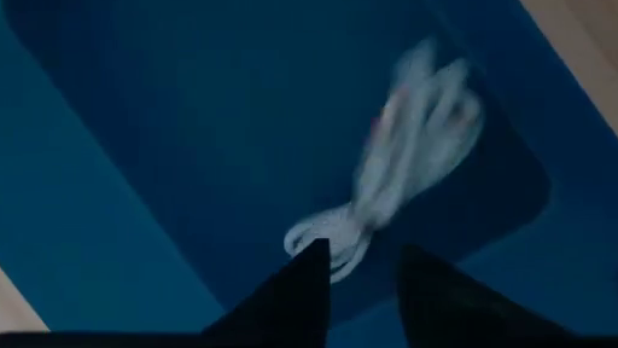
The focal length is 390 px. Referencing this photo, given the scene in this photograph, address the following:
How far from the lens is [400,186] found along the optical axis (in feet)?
0.503

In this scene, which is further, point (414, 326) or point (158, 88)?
point (158, 88)

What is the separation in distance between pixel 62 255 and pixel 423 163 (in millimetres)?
155

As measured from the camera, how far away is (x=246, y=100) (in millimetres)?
172

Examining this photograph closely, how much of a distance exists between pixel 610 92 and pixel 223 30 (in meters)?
0.147

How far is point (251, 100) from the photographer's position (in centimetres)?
17.1

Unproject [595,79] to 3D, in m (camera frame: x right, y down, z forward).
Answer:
(0.097, -0.032, 0.127)

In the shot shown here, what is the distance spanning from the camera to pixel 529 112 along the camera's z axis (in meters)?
0.132

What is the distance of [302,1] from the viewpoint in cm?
15.5

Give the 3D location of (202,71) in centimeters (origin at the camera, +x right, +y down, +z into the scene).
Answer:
(-4.6, -4.4, 17.6)

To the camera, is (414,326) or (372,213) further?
(372,213)

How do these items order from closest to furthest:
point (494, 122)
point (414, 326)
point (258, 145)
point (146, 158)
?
1. point (414, 326)
2. point (494, 122)
3. point (258, 145)
4. point (146, 158)

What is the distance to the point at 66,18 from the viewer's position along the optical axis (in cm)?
19.3

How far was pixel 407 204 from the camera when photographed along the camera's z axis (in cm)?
15.5

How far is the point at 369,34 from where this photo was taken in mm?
149

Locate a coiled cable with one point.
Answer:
[410, 135]

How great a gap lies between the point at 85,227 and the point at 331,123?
0.402 feet

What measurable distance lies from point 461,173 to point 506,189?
0.68 inches
